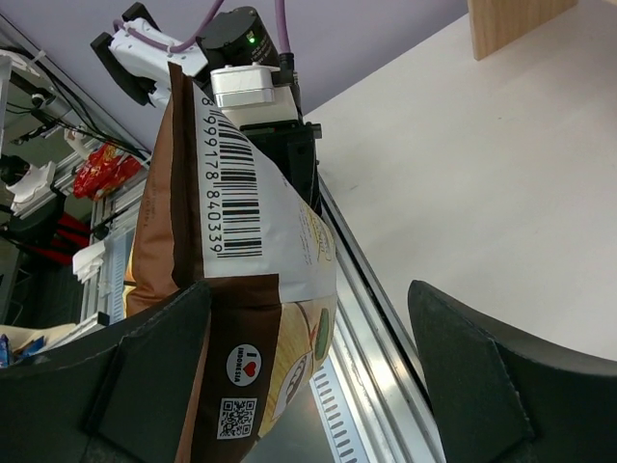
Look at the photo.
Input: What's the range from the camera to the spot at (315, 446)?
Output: Estimated at 47.6 cm.
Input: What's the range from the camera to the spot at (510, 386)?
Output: Estimated at 7.2 cm.
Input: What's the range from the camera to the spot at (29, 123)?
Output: Estimated at 75.5 cm.
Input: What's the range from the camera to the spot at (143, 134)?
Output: Estimated at 83.0 cm.
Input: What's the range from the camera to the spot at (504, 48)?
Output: Estimated at 71.0 cm.
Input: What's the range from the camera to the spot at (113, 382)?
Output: Estimated at 7.5 cm.
